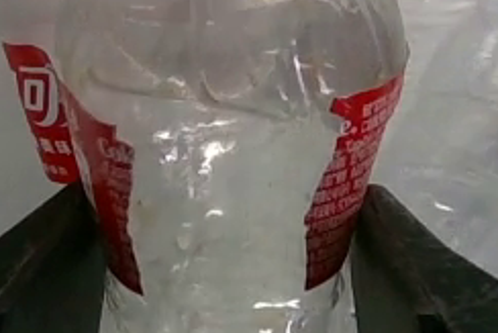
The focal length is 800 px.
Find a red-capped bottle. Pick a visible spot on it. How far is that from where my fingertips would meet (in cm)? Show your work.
Where the fingertips would meet: at (229, 199), depth: about 14.9 cm
Red-capped bottle: at (229, 33), depth: about 10.3 cm
Forward = object depth - fingertip depth = 10.3 - 14.9 = -4.6 cm
Right of the fingertips: about 0.2 cm
Down from the fingertips: about -2.6 cm
Straight-line distance = sqrt(forward^2 + right^2 + down^2) = sqrt((-4.6)^2 + 0.2^2 + (-2.6)^2) = 5.3 cm
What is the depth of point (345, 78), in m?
0.108
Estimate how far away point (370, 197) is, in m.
0.132
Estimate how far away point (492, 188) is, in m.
0.249
